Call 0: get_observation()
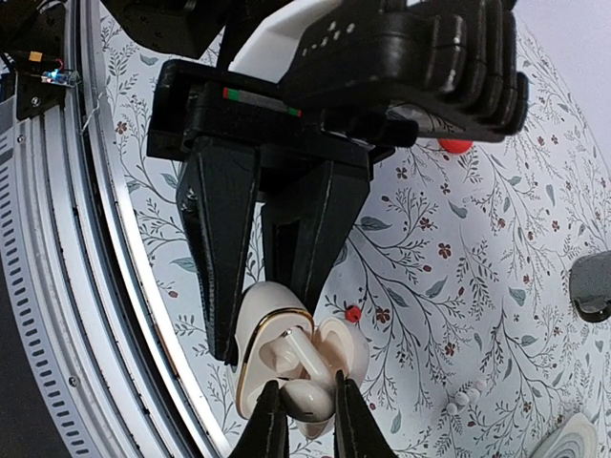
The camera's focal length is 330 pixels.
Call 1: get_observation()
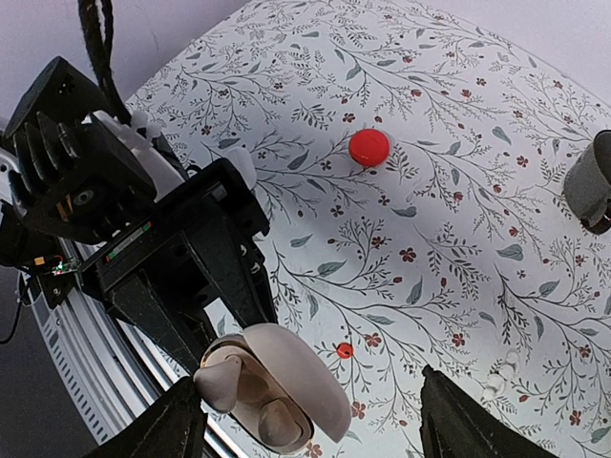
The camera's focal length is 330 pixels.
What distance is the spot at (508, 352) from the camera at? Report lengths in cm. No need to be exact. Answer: 27
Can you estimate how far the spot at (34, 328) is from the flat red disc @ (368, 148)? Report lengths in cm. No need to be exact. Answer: 58
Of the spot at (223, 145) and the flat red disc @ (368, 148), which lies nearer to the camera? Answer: flat red disc @ (368, 148)
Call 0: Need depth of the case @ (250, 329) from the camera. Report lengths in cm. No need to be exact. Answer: 10
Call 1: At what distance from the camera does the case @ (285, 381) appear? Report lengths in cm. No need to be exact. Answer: 10
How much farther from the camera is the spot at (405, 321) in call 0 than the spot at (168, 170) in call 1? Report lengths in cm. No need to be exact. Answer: 16
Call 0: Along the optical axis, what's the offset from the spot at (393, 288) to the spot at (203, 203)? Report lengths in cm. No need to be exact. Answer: -20
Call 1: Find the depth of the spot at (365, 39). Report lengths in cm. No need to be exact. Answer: 47
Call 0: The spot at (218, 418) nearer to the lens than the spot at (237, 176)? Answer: No.
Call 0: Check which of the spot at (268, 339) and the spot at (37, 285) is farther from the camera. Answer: spot at (37, 285)
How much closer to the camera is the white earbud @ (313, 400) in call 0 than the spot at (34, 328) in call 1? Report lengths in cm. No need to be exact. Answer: 30
